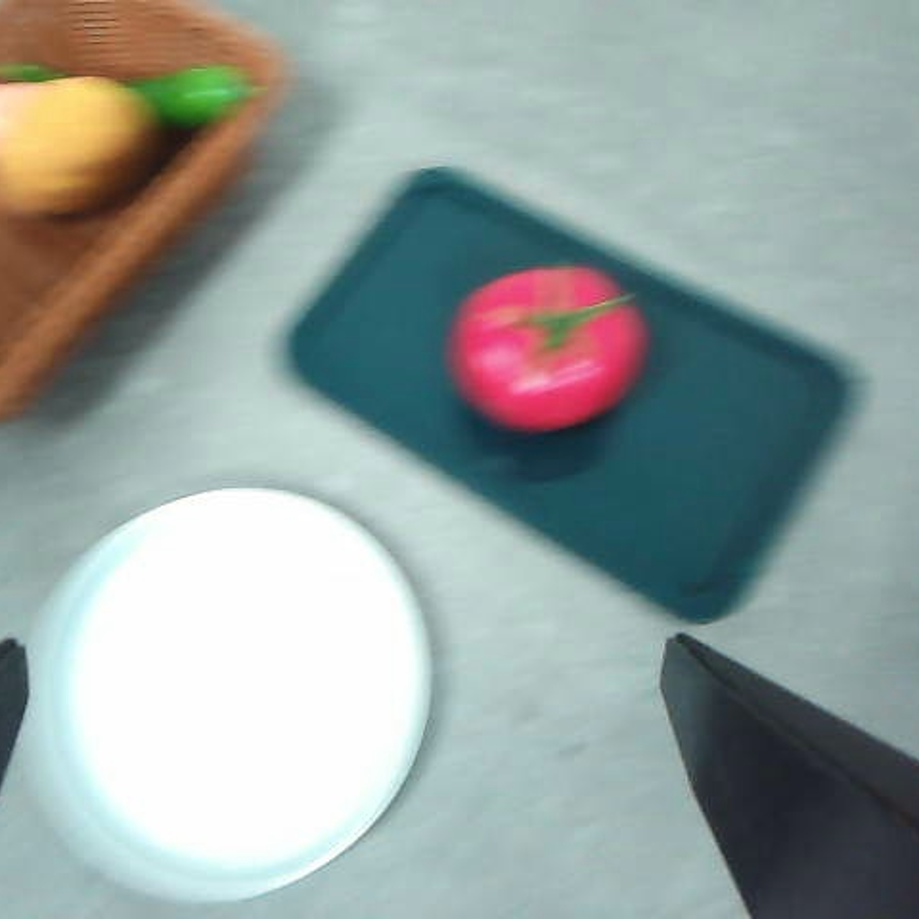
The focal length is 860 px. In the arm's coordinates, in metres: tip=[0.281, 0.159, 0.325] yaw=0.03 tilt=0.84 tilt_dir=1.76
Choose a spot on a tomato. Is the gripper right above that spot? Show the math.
Tomato: pixel (550, 345)
Where the gripper would land: (454, 814)
Offset right in the image ≈ 0.057 m
Offset up in the image ≈ 0.192 m
Image right, in the arm's axes = (cos(yaw), sin(yaw)) = (cos(0.03), sin(0.03)) = (1.000, 0.030)
Image up, in the arm's axes = (-sin(yaw), cos(yaw)) = (-0.030, 1.000)
Move = offset right × image right + offset up × image up = 0.057 × (1.000, 0.030) + 0.192 × (-0.030, 1.000) = (0.051, 0.194) m
Target = tip + move = (0.281, 0.159) + (0.051, 0.194) = (0.332, 0.353) m
Length of the move = √(0.051² + 0.194²) = 0.201 m
Lined up (within 0.02 m)? 0.201 ≥ 0.02, so no
